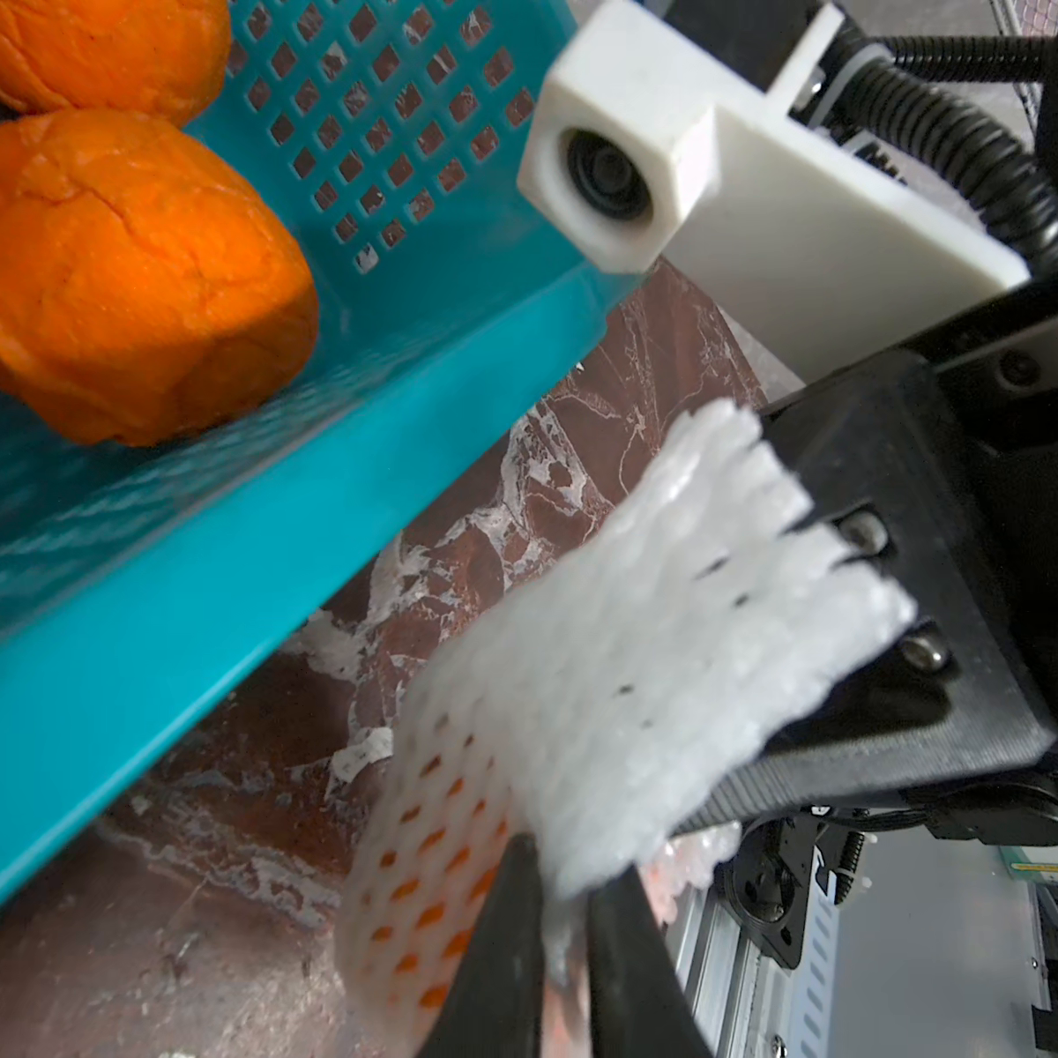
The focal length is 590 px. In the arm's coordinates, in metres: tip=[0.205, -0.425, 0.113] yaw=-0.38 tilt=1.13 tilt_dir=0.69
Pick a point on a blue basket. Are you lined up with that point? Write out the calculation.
Blue basket: pixel (2, 655)
Going straight down, the gripper lands at: (301, 850)
Error right in the picture ≈ -0.074 m
Error up in the picture ≈ 0.017 m
Picture right, in the arm's axes = (cos(yaw), sin(yaw)) = (cos(-0.38), sin(-0.38)) = (0.929, -0.371)
Picture up, in the arm's axes = (-sin(yaw), cos(yaw)) = (0.371, 0.929)
Move = error right × picture right + error up × picture up = -0.074 × (0.929, -0.371) + 0.017 × (0.371, 0.929) = (-0.062, 0.043) m
Goal = tip + move = (0.205, -0.425) + (-0.062, 0.043) = (0.143, -0.382) m
Length of the move = √((-0.062)² + 0.043²) = 0.075 m
Lined up (within 0.02 m)? 0.075 ≥ 0.02, so no
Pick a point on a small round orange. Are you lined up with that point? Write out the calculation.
Small round orange: pixel (49, 53)
Going straight down, the gripper lands at: (301, 850)
Error right in the picture ≈ -0.102 m
Error up in the picture ≈ 0.143 m
Picture right, in the arm's axes = (cos(yaw), sin(yaw)) = (cos(-0.38), sin(-0.38)) = (0.929, -0.371)
Picture up, in the arm's axes = (-sin(yaw), cos(yaw)) = (0.371, 0.929)
Move = error right × picture right + error up × picture up = -0.102 × (0.929, -0.371) + 0.143 × (0.371, 0.929) = (-0.042, 0.171) m
Goal = tip + move = (0.205, -0.425) + (-0.042, 0.171) = (0.163, -0.254) m
Length of the move = √((-0.042)² + 0.171²) = 0.176 m
Lined up (within 0.02 m)? 0.176 ≥ 0.02, so no
